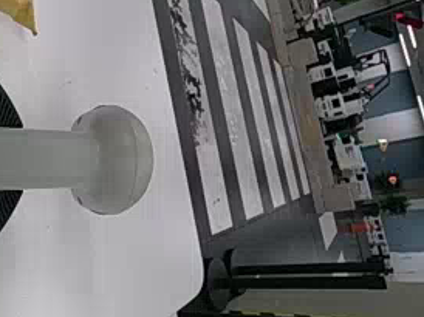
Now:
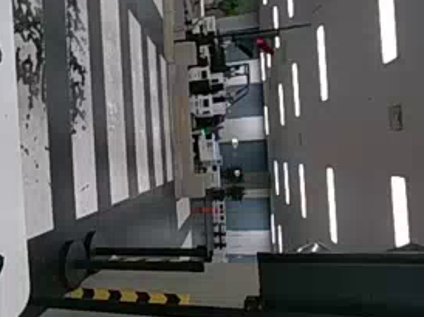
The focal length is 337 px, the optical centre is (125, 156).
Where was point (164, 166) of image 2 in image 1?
[298, 177]
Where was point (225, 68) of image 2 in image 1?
[353, 61]
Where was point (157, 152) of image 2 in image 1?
[287, 163]
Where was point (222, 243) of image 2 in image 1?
[386, 268]
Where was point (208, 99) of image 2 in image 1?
[338, 99]
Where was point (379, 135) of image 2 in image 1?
out of view
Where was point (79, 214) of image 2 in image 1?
[214, 229]
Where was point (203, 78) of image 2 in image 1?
[327, 76]
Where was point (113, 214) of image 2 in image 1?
[250, 230]
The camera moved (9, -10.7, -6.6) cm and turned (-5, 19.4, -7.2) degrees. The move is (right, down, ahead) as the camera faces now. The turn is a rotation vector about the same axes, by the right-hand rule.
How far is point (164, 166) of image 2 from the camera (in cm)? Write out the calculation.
Same point in image 1: (298, 177)
Lens distortion: small
Corrected for the turn = (298, 177) rotated by (5, -19.4, 7.2) degrees = (169, 159)
Shift in y = 159 - 166 = -7 px, too small to triangulate
Estimated depth ≈ 565.5 cm
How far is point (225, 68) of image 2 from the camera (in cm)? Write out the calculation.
Same point in image 1: (353, 61)
Lens distortion: small
Corrected for the turn = (353, 61) rotated by (5, -19.4, 7.2) degrees = (227, 65)
Shift in y = 65 - 68 = -3 px, too small to triangulate
Estimated depth ≈ 1001.8 cm
